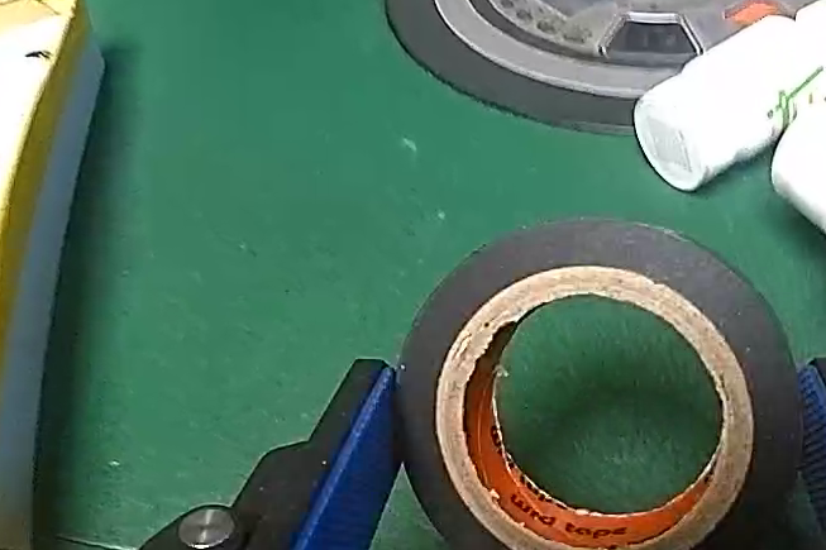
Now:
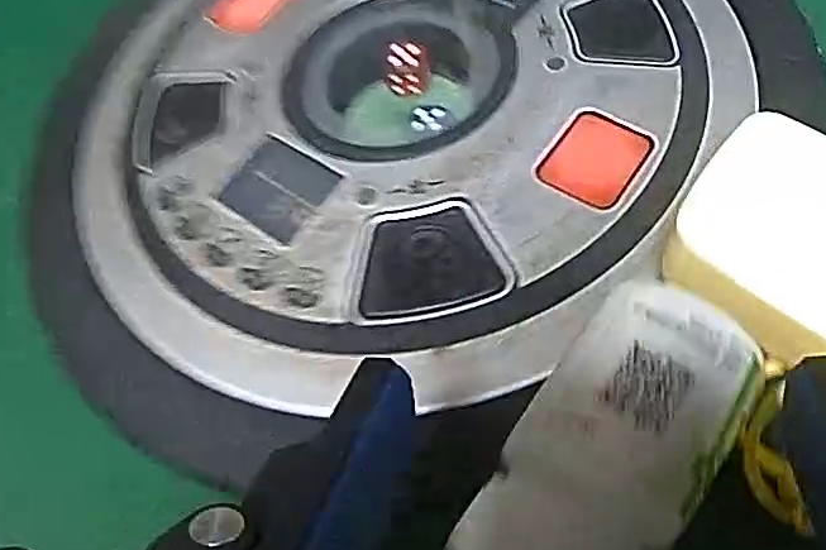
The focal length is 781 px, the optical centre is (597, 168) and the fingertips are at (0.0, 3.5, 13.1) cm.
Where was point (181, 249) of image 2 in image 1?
[501, 10]
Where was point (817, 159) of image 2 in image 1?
out of view
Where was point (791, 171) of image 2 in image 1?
out of view
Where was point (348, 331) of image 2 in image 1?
[599, 55]
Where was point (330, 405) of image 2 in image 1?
[579, 81]
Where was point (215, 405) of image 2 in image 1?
[508, 75]
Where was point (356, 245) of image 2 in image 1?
[611, 24]
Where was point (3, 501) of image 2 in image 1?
[332, 112]
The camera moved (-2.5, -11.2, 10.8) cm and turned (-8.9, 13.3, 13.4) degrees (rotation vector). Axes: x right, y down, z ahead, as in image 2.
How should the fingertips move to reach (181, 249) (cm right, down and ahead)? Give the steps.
Same point in image 1: (501, 10)
Lens distortion: large, but it has little effect on this depth
Without the rotation = (501, 10) rotated by (8.9, -13.3, -13.4) degrees = (246, -83)
Shift in y = -83 - 249 = -332 px
Pixels from centre = -83 - 168 = -251 px
Depth = (focal length * move down - pixels from centre * move ahead) / shift = (781 * (-11.2) - (-251) * 10.8) / (-332) = (-8747.2 - (-2710.8)) / (-332) = -6036.4 / (-332) = 18.2 cm
Right of the camera: about -10.8 cm
Down from the camera: about 2.1 cm
Offset = (right, down, depth) - fingertips = (-10.8, 2.1, 18.2) - (0.0, 3.5, 13.1) = (-10.8, -1.4, 5.1) cm
Between the fingers? no
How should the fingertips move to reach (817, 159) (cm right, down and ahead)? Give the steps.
Same point in image 1: out of view, so can't triangulate
Depth: about 16.3 cm
Right of the camera = (x - centre x) * depth / focal length = (817 - 597) * 16.3 / 781 = 4.6 cm
Down from the camera = (y - centre y) * depth / focal length = (159 - 168) * 16.3 / 781 = -0.2 cm
Offset = (right, down, depth) - fingertips = (4.6, -0.2, 16.3) - (0.0, 3.5, 13.1) = (4.6, -3.7, 3.2) cm
Between the fingers? no
